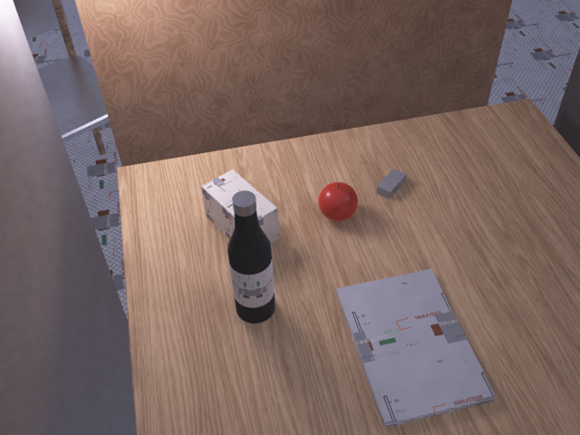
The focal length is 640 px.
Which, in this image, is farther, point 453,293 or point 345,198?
point 345,198

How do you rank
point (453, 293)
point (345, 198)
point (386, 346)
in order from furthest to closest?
point (345, 198) > point (453, 293) > point (386, 346)

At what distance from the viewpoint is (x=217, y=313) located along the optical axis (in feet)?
3.19

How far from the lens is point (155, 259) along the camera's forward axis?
3.444 ft

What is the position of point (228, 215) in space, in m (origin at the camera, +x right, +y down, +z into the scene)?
(-0.098, -0.004, 1.026)

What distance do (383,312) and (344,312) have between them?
5.8 cm

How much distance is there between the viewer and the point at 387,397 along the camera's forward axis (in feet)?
2.81

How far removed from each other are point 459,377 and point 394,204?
352 mm

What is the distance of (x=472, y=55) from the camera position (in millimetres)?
1428

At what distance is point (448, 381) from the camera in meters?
0.87

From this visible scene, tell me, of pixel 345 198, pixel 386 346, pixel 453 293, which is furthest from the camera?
pixel 345 198

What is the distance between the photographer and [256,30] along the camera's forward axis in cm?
126.2

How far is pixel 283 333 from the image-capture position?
944 mm

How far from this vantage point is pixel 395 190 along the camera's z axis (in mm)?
1140

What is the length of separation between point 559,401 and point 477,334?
140 mm

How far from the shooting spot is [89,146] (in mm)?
2738

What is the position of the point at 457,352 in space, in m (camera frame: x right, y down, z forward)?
(0.236, 0.191, 0.900)

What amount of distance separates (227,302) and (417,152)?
48.4 cm

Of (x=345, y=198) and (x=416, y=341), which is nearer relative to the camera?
(x=416, y=341)

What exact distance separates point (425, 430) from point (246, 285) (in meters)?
0.30

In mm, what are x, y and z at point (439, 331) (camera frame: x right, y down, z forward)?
(218, 165, 926)

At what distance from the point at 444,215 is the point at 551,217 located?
182 millimetres

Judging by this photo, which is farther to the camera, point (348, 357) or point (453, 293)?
point (453, 293)
